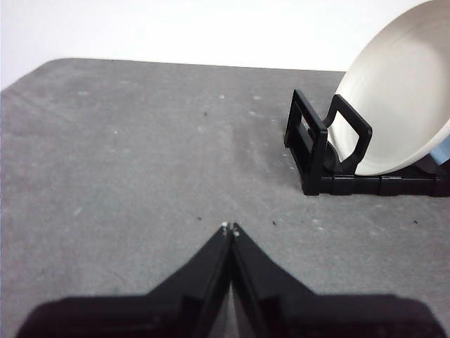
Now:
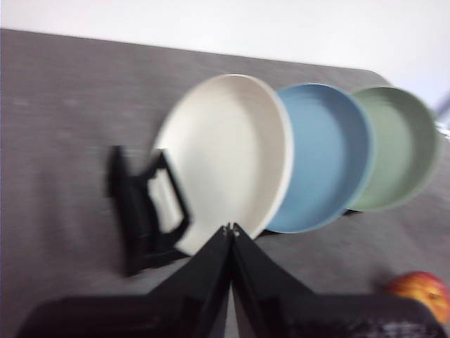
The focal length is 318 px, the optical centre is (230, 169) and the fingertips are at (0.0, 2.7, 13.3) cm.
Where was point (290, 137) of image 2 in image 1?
out of view
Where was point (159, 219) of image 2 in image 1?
[338, 154]
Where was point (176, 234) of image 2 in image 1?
[355, 154]
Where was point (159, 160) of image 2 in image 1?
[336, 101]
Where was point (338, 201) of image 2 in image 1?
out of view
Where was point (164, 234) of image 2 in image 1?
[342, 161]
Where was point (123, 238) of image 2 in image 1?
[301, 170]
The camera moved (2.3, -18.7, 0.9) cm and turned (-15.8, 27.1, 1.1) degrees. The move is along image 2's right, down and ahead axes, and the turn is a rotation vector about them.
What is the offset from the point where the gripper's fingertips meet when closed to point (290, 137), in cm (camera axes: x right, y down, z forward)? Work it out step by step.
In image 1: out of view, so can't triangulate
Estimated depth ≈ 31.6 cm
Right of the camera = (x − centre x) × depth ÷ focal length = (290 − 230) × 31.6 ÷ 318 = 6.0 cm
Down from the camera = (y − centre y) × depth ÷ focal length = (137 − 169) × 31.6 ÷ 318 = -3.2 cm
From the fingertips = (right, down, depth) − fingertips = (6.0, -3.2, 31.6) − (0.0, 2.7, 13.3) = (6.0, -5.9, 18.3) cm
Between the fingers? no
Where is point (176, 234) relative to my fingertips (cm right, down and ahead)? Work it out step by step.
In image 1: (355, 154)
Lens distortion: small
With the camera's turn undone = (355, 154) rotated by (15.8, -27.1, -1.1) degrees = (199, 64)
Shift in y = 64 − 234 = -170 px
Pixels from centre = 64 − 169 = -105 px
Depth = (focal length × move down − pixels from centre × move ahead) ÷ shift = (318 × (-18.7) − (-105) × 0.9) ÷ (-170) = (-5946.6 − (-94.5)) ÷ (-170) = -5852.1 ÷ (-170) = 34.4 cm
Right of the camera = (x − centre x) × depth ÷ focal length = (176 − 230) × 34.4 ÷ 318 = -5.8 cm
Down from the camera = (y − centre y) × depth ÷ focal length = (234 − 169) × 34.4 ÷ 318 = 7.0 cm
From the fingertips = (right, down, depth) − fingertips = (-5.8, 7.0, 34.4) − (0.0, 2.7, 13.3) = (-5.8, 4.3, 21.1) cm
Between the fingers? no
